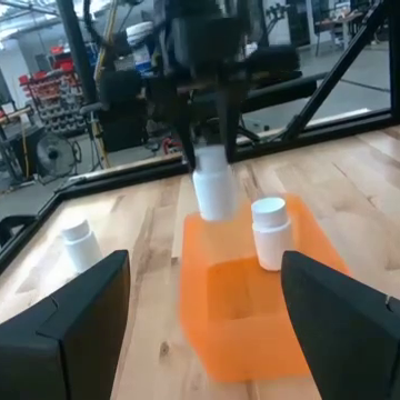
> To pick up the carried bottle @ (212, 186), how wide is it across, in cm? Just the number.
3.9
> how big is the carried bottle @ (212, 186) lengthwise
Use cm. Just the number.
7.7
